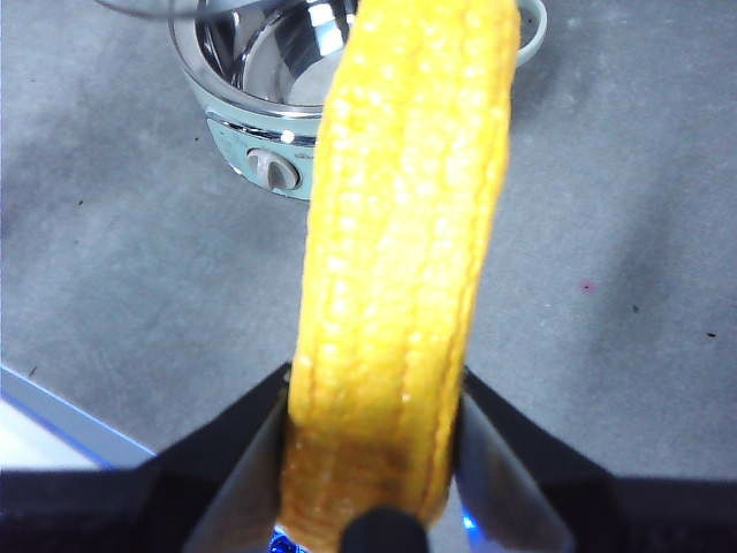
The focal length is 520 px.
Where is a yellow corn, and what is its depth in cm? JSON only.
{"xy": [410, 160], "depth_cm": 9.5}
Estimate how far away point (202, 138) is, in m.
0.50
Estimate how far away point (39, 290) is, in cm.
45.5
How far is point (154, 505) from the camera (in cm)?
6.0
